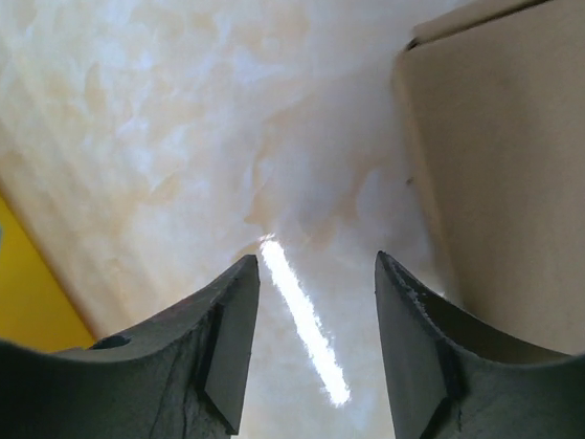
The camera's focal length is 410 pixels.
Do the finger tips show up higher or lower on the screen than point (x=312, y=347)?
higher

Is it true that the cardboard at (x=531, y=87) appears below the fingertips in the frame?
no

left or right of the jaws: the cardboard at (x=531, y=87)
right

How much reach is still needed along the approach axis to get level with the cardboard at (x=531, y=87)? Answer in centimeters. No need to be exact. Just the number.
2

